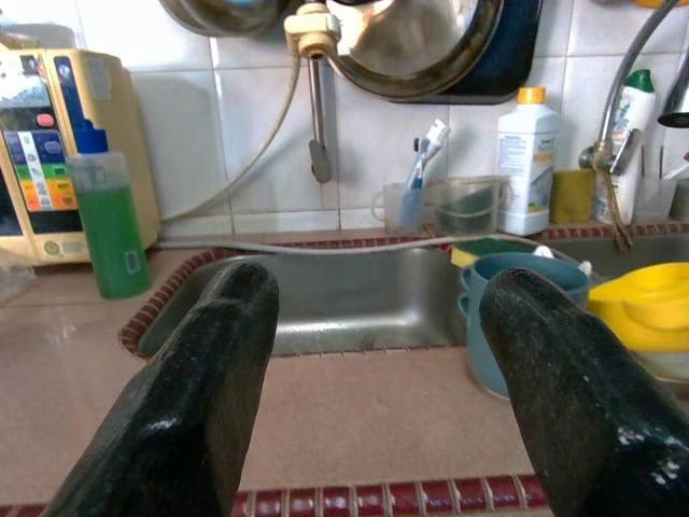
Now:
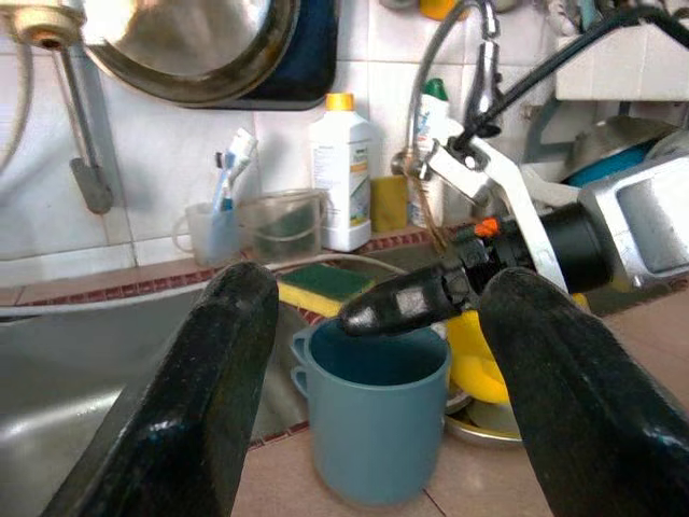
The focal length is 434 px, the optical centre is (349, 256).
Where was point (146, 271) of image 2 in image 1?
[347, 233]
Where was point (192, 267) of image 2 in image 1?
[382, 233]
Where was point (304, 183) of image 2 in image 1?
[487, 169]
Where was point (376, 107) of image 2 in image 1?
[569, 100]
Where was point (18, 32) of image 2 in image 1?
[299, 50]
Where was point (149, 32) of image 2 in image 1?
[375, 42]
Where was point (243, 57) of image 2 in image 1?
[447, 58]
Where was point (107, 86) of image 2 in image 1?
[338, 86]
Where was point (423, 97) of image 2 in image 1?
[625, 89]
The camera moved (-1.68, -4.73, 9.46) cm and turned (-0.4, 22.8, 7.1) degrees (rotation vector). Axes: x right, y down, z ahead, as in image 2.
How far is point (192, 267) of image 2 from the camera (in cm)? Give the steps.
Match in image 1: (382, 233)
Lens distortion: small
Without the rotation = (382, 233) rotated by (0.4, -22.8, -7.1) degrees = (201, 236)
Disparity in y = 236 - 267 = -31 px
Pixels from centre = 236 - 256 = -20 px
Depth = (focal length * move down - pixels from centre * move ahead) / disparity = (434 * (-4.73) - (-20) * 9.46) / (-31) = (-2052.82 - (-189.2)) / (-31) = -1863.62 / (-31) = 60.1 cm
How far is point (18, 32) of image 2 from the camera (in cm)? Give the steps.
Match in image 1: (299, 50)
Lens distortion: small
Without the rotation = (299, 50) rotated by (0.4, -22.8, -7.1) degrees = (73, 35)
Disparity in x = 73 - 18 = 55 px
Pixels from centre = 73 - 349 = -276 px
Depth = (focal length * move right - pixels from centre * move ahead) / disparity = (434 * (-1.68) - (-276) * 9.46) / 55 = (-729.12 - (-2610.96)) / 55 = 1881.84 / 55 = 34.2 cm
